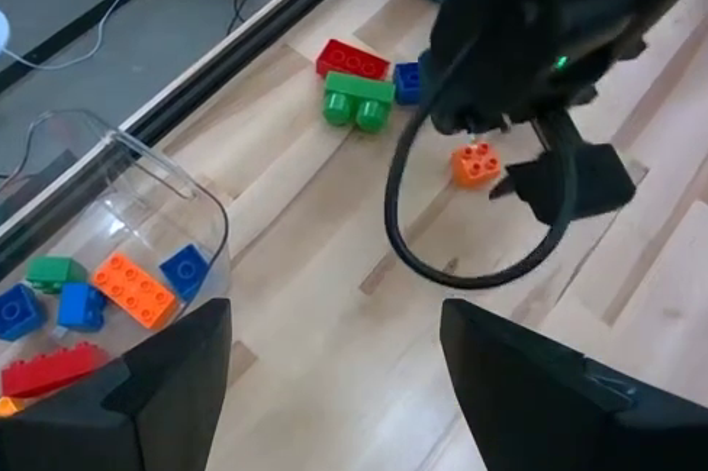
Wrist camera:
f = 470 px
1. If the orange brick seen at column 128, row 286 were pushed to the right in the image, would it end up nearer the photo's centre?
Yes
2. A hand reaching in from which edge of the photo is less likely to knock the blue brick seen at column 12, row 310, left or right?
Right
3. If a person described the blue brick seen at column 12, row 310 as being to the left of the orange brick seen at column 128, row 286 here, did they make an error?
No
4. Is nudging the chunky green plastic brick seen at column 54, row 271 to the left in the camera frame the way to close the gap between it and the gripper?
No
